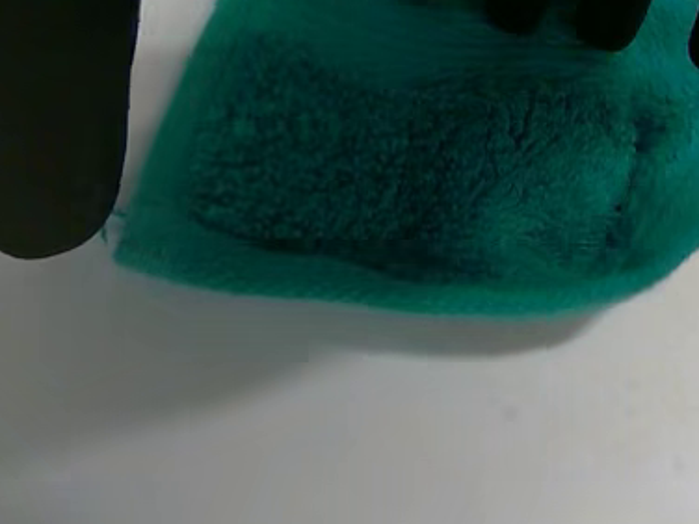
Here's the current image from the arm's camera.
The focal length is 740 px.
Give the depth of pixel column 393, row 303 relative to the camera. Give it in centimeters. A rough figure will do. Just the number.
16
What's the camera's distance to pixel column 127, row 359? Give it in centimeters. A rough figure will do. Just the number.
14
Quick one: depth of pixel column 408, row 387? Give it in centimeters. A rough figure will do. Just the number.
15
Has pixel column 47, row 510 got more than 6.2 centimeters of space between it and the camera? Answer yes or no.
Yes.
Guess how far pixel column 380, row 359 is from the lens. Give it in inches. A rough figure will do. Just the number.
6
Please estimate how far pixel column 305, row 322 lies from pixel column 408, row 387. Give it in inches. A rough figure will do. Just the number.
1
